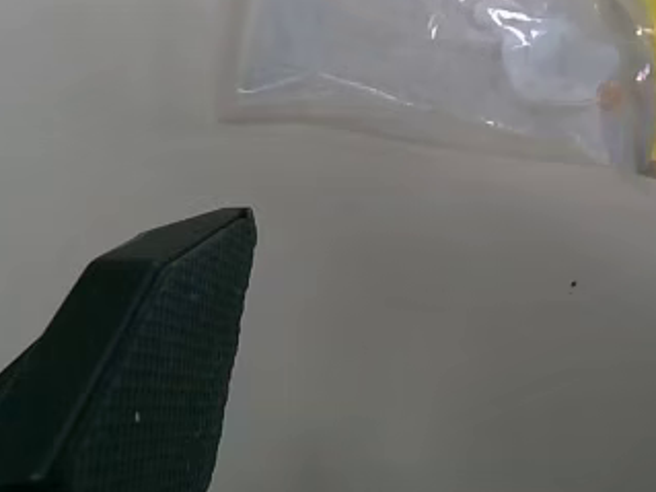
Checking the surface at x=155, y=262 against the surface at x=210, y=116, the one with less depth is the surface at x=155, y=262.
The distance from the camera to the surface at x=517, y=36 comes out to 25.6 cm.
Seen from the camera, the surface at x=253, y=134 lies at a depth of 22.7 cm.
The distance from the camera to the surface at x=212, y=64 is 24.8 cm.
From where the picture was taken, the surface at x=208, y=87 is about 24.1 cm away.
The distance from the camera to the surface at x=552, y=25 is 25.9 cm.
